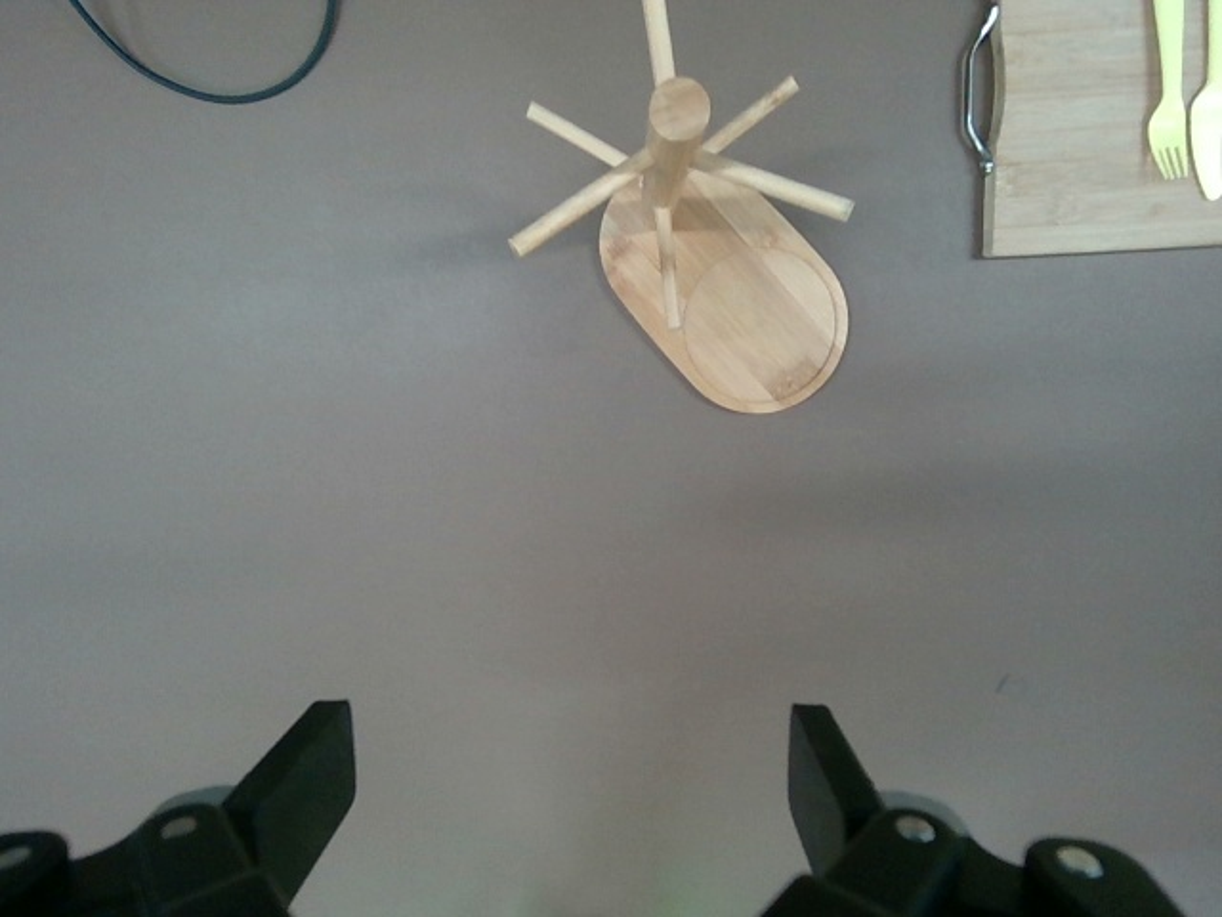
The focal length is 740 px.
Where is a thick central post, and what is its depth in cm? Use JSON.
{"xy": [680, 109], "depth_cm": 28.8}
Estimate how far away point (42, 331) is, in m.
0.595
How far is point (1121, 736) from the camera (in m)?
0.645
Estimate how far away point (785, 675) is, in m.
0.640
